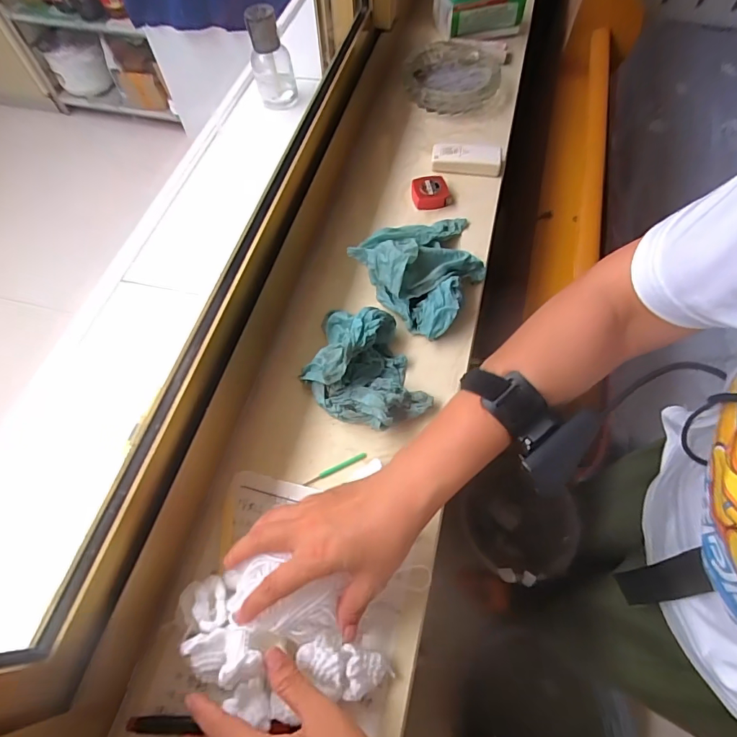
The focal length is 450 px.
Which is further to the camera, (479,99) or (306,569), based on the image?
(479,99)

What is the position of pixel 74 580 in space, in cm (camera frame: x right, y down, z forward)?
(-20.0, 14.4, 30.3)

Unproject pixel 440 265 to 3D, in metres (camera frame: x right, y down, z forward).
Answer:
(0.082, -0.118, 0.510)

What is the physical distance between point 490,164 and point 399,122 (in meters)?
0.234

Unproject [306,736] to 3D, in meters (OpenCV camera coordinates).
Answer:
(-0.040, 0.234, 0.284)

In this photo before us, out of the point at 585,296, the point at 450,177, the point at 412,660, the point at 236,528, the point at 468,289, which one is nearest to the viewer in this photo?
the point at 585,296

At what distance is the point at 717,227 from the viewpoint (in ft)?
0.838

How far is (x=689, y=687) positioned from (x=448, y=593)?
0.719 m

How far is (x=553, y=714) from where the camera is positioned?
1003mm

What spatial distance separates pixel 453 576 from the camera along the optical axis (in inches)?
45.44

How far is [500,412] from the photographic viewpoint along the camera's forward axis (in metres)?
0.325

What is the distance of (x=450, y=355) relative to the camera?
1.665 feet

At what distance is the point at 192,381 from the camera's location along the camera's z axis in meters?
0.379

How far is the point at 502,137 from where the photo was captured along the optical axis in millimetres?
708

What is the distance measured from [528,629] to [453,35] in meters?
1.294

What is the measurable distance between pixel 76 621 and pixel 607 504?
0.645 metres

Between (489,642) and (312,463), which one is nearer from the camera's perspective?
(312,463)

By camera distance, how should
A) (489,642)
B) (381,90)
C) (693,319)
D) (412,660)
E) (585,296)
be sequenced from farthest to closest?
1. (489,642)
2. (381,90)
3. (412,660)
4. (585,296)
5. (693,319)

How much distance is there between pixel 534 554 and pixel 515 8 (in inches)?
49.75

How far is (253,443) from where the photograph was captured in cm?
47.1

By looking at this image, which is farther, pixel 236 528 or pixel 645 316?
pixel 236 528

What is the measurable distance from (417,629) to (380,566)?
0.098 metres

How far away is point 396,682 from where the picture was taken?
14.18 inches
